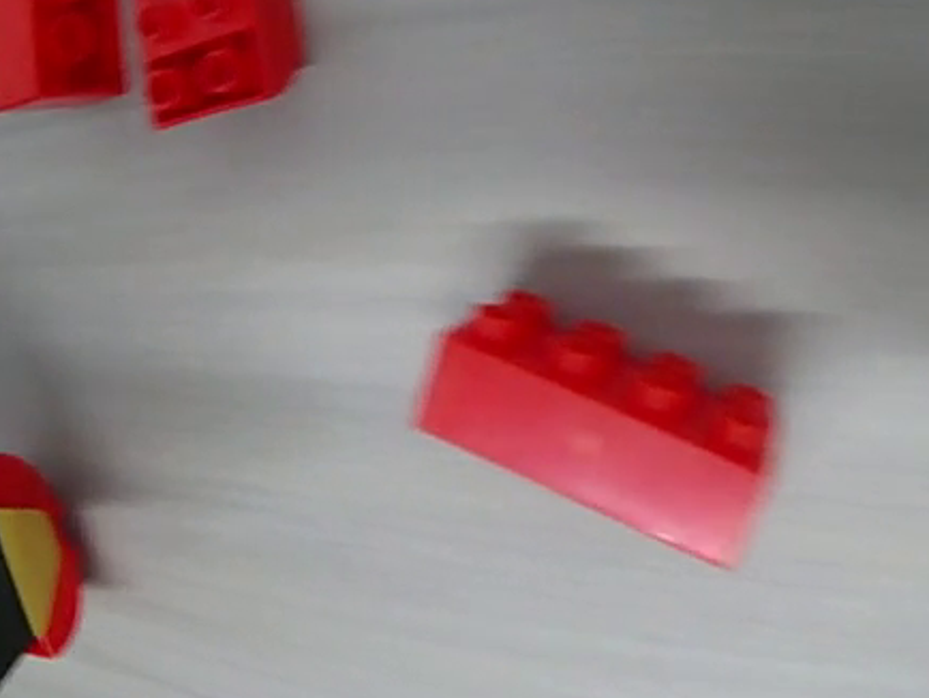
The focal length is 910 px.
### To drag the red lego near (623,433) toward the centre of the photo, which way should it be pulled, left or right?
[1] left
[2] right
1

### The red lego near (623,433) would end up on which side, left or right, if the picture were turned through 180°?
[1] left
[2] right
1

